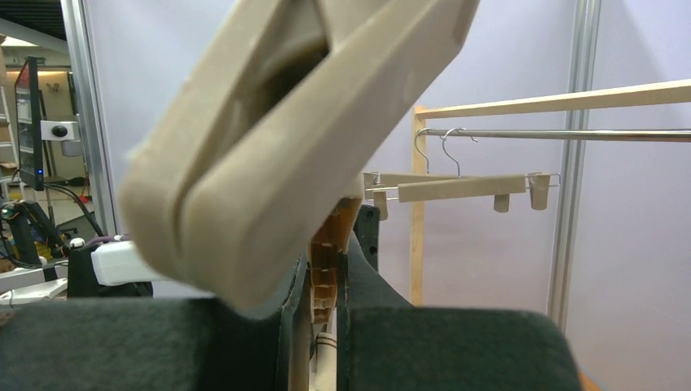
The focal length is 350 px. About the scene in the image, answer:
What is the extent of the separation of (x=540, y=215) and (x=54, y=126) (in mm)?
1033

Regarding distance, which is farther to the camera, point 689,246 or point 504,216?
point 504,216

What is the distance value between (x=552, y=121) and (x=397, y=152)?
35.5 centimetres

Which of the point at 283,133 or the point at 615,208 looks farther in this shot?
the point at 615,208

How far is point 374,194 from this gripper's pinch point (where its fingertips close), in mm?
387

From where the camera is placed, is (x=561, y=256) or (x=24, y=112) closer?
(x=24, y=112)

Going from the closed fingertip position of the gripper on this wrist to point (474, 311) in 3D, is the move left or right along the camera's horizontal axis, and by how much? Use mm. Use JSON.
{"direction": "right", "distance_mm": 18}

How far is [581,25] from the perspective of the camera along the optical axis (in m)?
0.712

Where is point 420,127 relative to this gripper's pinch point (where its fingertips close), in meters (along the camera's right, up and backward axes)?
(0.149, 0.141, -0.494)

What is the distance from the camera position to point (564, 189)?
0.808 m

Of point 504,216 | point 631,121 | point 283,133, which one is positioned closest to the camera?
point 283,133

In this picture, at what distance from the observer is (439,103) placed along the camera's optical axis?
742 mm

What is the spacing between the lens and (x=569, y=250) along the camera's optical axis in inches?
32.28

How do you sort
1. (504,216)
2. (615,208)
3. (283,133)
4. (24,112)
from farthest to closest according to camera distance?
(504,216) → (615,208) → (24,112) → (283,133)

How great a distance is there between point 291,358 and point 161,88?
0.765 meters

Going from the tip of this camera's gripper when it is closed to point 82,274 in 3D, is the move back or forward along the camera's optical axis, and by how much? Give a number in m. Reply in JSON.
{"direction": "forward", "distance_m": 0.318}

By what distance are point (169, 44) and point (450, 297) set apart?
2.710 ft

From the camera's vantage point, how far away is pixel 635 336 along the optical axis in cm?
66.8

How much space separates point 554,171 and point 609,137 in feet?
1.898

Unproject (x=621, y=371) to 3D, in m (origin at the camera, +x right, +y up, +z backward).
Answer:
(0.564, -0.359, -0.701)

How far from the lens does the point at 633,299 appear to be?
66.8 centimetres

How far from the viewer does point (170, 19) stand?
2.204 ft

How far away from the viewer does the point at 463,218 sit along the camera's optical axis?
808 millimetres

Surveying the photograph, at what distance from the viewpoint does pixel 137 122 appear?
70.2 centimetres

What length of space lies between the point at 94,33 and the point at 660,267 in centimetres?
113.1

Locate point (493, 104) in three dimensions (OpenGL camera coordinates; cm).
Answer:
(18.9, 11.1, -43.5)

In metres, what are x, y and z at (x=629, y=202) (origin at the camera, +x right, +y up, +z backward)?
(0.557, -0.017, -0.671)
